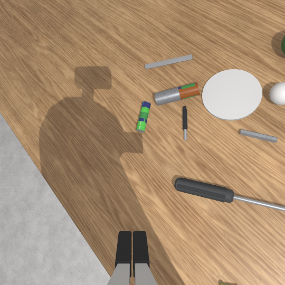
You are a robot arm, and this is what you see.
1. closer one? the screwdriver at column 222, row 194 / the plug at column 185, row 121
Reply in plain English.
The nearer one is the screwdriver.
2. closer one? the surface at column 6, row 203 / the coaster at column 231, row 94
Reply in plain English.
The nearer one is the coaster at column 231, row 94.
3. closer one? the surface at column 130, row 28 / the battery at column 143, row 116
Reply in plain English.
The nearer one is the battery at column 143, row 116.
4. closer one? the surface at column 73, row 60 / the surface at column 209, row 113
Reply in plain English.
The nearer one is the surface at column 209, row 113.
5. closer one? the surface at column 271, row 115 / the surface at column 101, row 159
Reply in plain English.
The nearer one is the surface at column 271, row 115.
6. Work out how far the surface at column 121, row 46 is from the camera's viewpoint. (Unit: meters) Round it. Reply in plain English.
It's about 0.47 m away.
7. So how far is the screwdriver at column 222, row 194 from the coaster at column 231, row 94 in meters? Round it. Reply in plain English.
Roughly 0.15 m.
